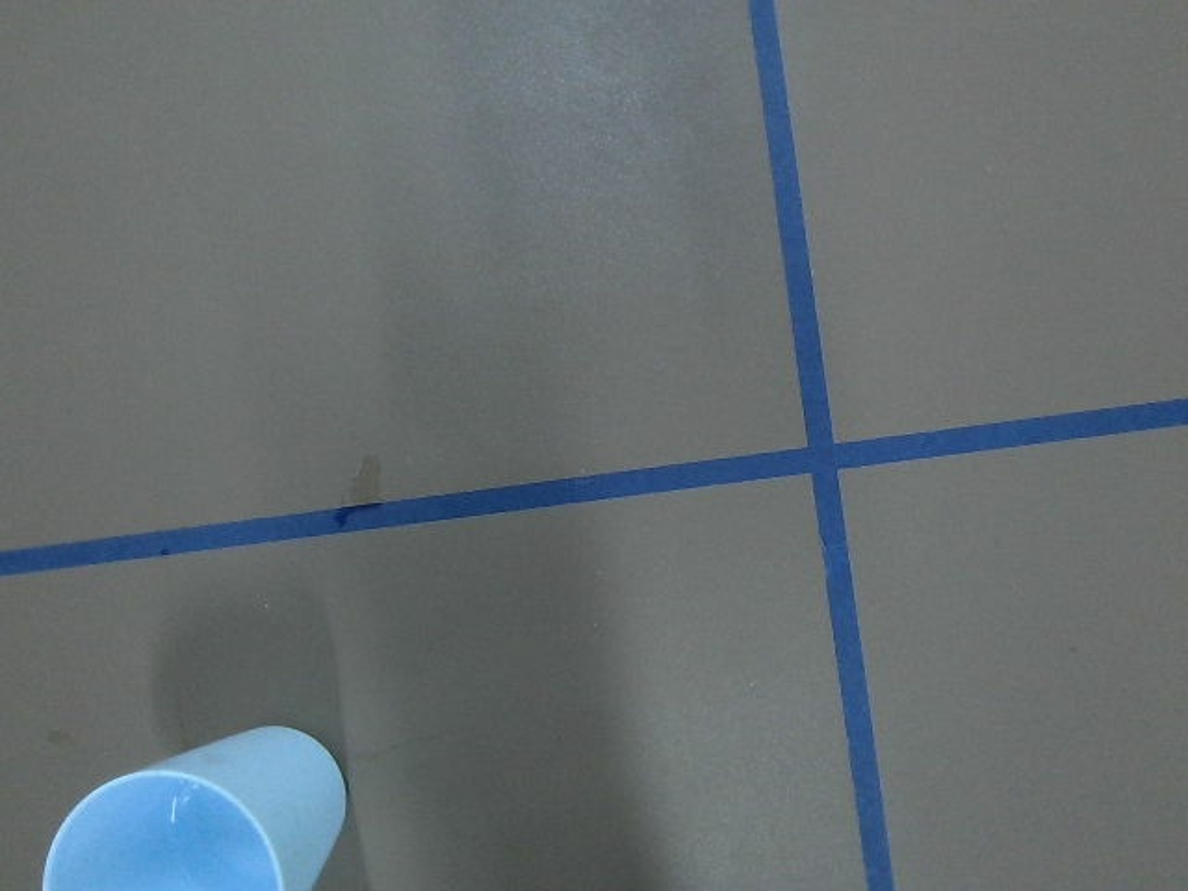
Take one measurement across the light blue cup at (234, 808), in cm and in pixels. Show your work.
True size ≈ 9.4 cm
Opposite edges: (73, 808), (346, 808)
Apparent size = 346 - 73 = 273 px
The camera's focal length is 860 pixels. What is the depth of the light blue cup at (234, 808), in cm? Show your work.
Depth = focal length * true size / apparent size = 860 * 9.4 / 273 = 29.6 cm
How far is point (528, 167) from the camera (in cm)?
34.0
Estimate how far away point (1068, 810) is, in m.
0.320
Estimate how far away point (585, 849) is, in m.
0.331
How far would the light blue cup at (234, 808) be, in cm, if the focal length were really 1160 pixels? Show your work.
Depth = focal length * true size / apparent size = 1160 * 9.4 / 273 = 39.9 cm
